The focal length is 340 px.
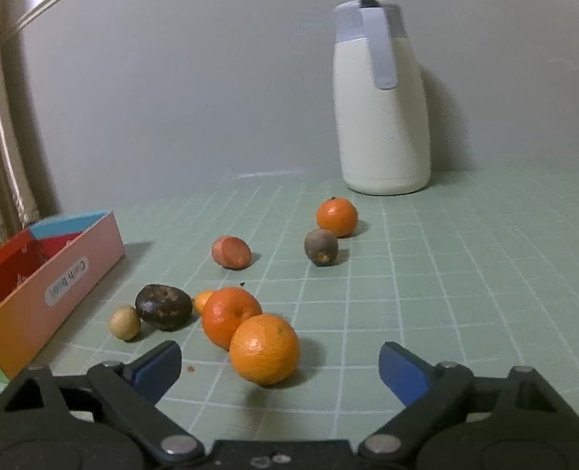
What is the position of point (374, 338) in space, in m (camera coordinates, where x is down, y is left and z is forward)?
(0.065, -0.053, 0.205)

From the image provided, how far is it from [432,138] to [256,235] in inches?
13.37

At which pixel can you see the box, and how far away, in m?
(59, 283), 0.268 m

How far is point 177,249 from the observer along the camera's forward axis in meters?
0.38

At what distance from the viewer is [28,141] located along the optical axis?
0.68 meters

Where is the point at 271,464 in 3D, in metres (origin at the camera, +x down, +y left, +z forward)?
(0.039, 0.003, 0.049)

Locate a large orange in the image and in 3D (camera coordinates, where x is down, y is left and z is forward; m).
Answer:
(265, 350), at (0.059, 0.012, 0.170)

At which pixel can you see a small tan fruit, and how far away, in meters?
[125,322], 0.228 meters

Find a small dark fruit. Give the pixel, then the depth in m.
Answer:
(321, 247), 0.289 m

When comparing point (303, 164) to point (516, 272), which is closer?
point (516, 272)

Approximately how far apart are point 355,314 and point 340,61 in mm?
333

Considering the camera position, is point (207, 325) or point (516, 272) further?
point (516, 272)

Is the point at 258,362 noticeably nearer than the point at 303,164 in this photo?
Yes

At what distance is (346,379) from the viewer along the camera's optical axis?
0.582 ft

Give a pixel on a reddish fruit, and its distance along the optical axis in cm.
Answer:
(231, 253), 31.1 cm

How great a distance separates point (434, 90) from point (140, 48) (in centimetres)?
53.6

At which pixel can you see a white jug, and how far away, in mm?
[379, 111], 396 mm

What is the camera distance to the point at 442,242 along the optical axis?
307mm

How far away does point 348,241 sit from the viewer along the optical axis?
33.9 cm

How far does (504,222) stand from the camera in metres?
0.33

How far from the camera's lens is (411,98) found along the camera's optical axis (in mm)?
390

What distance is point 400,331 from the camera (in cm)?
20.7

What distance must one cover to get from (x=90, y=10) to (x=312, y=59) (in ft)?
1.64
